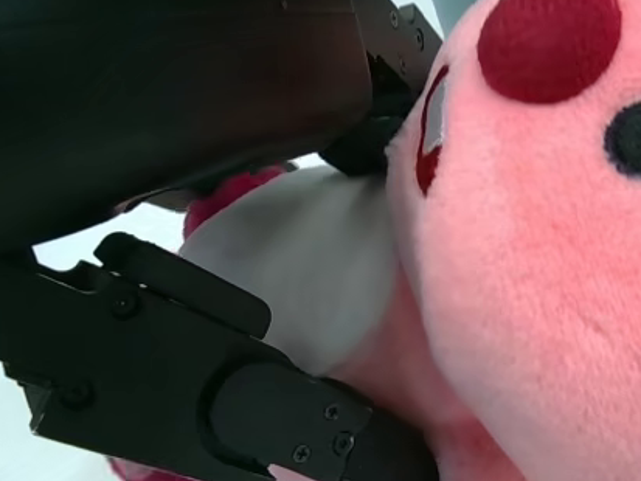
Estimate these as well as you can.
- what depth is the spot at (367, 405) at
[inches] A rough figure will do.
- 4 inches.
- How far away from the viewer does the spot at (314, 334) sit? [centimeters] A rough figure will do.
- 11 centimeters.
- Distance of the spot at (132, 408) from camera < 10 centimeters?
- Yep.
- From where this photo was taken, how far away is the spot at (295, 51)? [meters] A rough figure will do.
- 0.08 meters.
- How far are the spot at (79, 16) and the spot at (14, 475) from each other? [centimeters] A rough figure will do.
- 19 centimeters.
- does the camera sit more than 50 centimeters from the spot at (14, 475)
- Nope.
